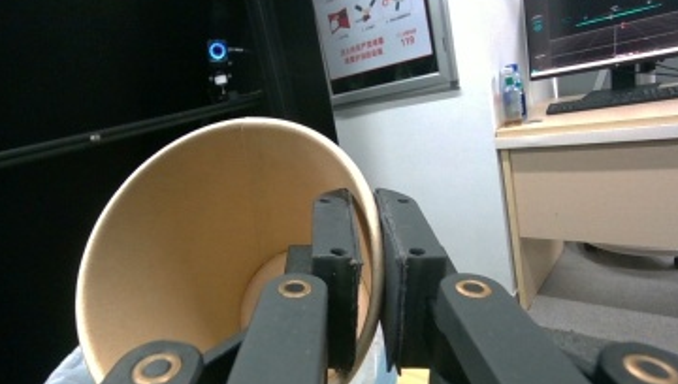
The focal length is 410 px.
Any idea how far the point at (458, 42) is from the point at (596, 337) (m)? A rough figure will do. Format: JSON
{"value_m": 1.1}

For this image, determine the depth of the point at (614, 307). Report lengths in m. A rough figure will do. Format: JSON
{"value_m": 1.6}

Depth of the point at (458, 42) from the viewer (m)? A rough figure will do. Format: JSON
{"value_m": 1.4}

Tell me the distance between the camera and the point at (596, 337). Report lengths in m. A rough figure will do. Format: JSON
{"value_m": 1.4}

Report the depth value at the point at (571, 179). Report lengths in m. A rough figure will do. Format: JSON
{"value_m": 1.4}

